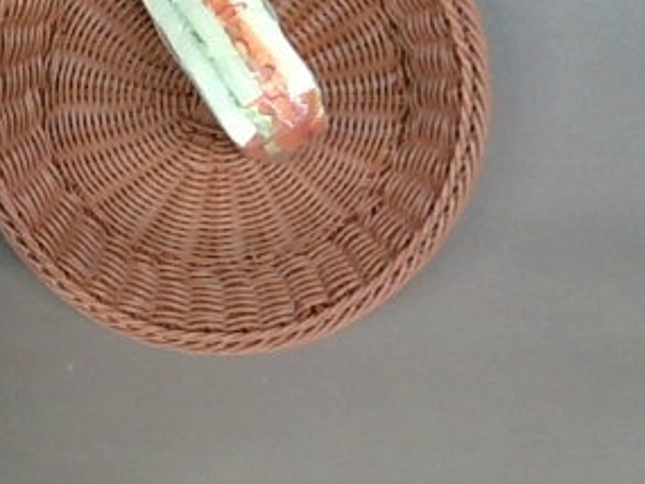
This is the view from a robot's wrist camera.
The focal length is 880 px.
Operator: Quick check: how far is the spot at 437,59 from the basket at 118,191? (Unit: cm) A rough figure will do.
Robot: 20 cm
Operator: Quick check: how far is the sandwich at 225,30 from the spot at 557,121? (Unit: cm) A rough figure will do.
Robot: 24 cm
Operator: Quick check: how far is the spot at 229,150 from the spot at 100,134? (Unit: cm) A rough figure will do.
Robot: 8 cm
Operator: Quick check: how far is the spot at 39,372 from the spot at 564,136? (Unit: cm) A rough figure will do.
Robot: 38 cm
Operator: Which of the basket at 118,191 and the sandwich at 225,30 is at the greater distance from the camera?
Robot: the basket
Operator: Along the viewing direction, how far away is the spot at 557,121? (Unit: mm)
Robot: 570 mm
